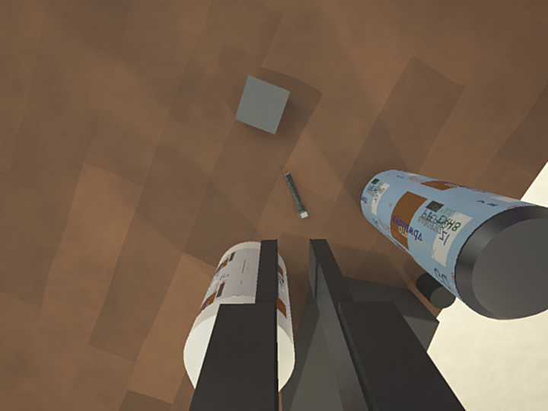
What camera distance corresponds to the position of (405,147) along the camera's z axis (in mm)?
228

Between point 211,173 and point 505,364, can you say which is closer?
point 211,173

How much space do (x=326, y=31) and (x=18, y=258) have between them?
339mm

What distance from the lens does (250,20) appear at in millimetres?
203

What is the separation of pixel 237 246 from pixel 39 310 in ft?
0.70

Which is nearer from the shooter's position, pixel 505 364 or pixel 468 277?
pixel 468 277

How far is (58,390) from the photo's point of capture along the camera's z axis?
11.37 inches

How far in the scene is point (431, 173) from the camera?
0.765ft

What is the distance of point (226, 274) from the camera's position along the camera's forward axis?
0.20 meters

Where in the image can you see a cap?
[434,291]

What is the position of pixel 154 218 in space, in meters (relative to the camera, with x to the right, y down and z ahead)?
(-0.108, 0.012, 0.242)

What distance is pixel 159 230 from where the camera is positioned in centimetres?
24.5

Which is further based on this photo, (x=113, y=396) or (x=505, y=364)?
(x=505, y=364)

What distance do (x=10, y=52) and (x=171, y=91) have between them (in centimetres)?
12.6

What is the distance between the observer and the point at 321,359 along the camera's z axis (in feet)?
0.73

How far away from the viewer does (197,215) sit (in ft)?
0.79

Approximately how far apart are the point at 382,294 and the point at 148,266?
0.22 metres

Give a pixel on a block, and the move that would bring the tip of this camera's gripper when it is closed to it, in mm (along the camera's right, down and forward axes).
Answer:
(262,105), offset (-19, -100, 44)

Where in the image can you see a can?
(466, 240)

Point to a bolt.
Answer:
(297, 197)

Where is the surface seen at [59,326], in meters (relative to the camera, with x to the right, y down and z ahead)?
(-0.217, 0.123, 0.269)
